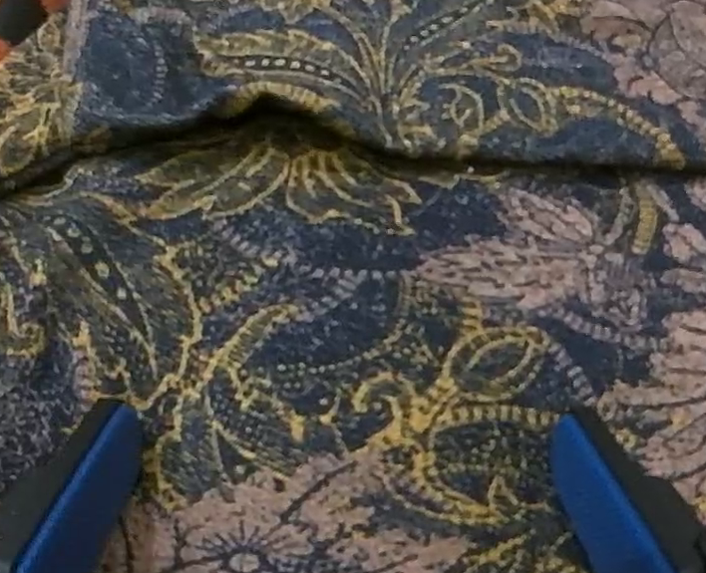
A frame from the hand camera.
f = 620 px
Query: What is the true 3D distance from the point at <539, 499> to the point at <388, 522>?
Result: around 29 millimetres
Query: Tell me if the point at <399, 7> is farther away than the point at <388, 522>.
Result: yes
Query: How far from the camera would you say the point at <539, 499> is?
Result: around 106 millimetres
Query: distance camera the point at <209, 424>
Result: around 109 millimetres
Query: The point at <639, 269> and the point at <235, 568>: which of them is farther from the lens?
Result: the point at <639, 269>
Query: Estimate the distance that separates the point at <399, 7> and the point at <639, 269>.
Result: around 115 millimetres
